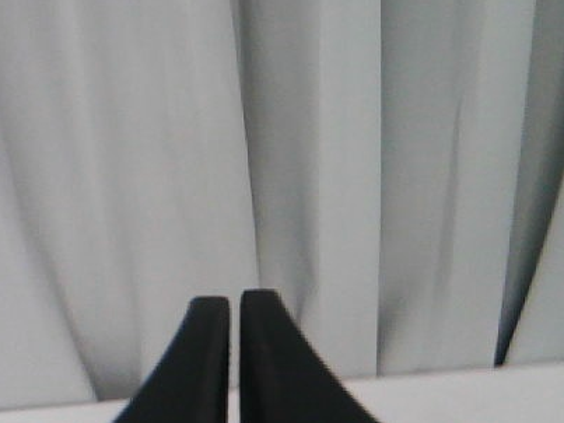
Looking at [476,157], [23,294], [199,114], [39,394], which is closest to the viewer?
[199,114]

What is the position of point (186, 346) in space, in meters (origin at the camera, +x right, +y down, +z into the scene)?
(-0.013, 0.019, 0.097)

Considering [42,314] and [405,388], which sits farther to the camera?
[405,388]

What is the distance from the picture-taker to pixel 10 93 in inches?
20.06

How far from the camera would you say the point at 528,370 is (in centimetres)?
70.7

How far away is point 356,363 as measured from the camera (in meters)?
0.69

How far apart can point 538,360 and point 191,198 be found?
0.40 m

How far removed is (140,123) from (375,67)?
0.605 feet

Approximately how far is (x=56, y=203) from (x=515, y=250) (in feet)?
1.36

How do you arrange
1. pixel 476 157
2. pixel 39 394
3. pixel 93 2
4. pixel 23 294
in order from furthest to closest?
pixel 39 394 → pixel 23 294 → pixel 476 157 → pixel 93 2

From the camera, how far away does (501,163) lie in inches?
22.48

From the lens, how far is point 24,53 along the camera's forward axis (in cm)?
49.7

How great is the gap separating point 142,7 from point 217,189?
6.24 inches

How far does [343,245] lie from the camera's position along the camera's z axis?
59.4cm

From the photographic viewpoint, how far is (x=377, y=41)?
0.51 meters

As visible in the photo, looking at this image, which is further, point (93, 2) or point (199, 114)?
point (199, 114)

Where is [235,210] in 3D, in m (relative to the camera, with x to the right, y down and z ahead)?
(-0.039, -0.001, 0.571)

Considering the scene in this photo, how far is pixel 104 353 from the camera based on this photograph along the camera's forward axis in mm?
672

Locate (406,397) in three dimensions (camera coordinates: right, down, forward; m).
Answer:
(0.118, 0.176, 0.679)

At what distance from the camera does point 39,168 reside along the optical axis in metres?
0.55

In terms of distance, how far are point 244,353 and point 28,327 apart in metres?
0.56

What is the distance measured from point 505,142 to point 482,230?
8.4 centimetres

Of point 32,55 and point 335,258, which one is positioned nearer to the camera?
point 32,55
